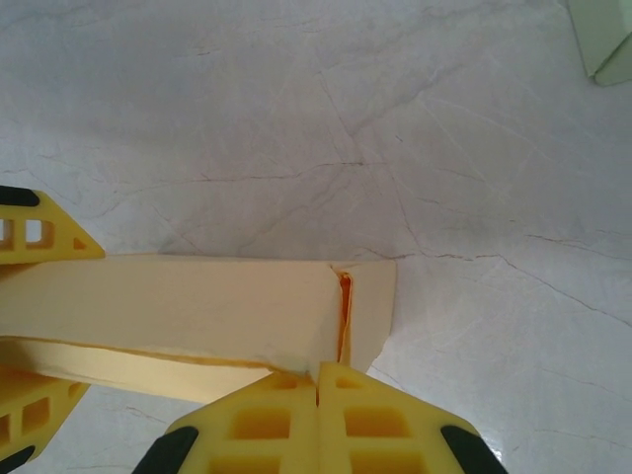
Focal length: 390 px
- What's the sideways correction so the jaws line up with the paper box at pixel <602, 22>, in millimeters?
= right 111
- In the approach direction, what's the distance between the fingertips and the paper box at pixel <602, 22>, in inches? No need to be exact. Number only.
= 4
